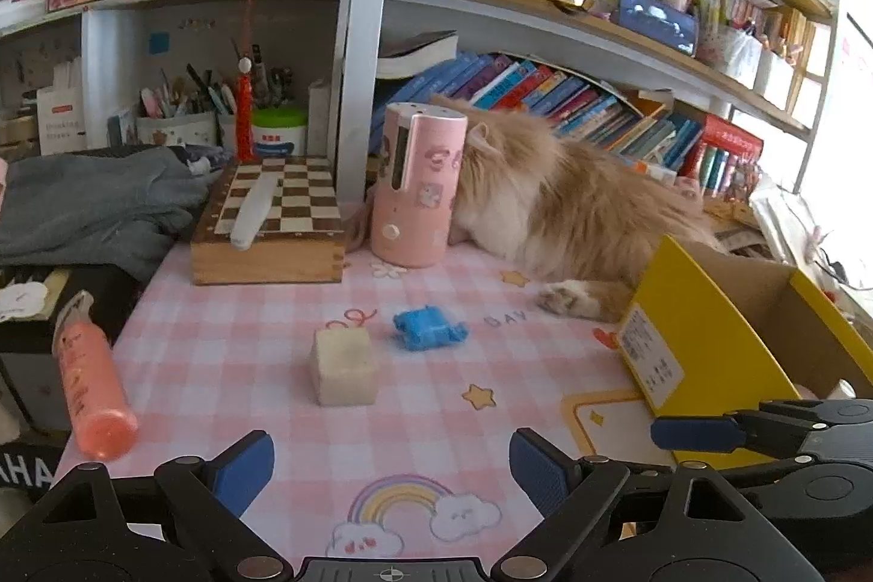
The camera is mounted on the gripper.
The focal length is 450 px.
Turn this picture through a full turn: is the chessboard box at [279, 256] then on the right or left of it? Answer: left
Using the usual image convention with the origin at the top-left corner, which has a smaller row index: the cat at [550, 204] or the block at [343, 362]? Answer: the cat
If the cat at [550, 204] were pushed straight toward the block at [343, 362], which way would it move from the camera's view, right or left? Answer: left
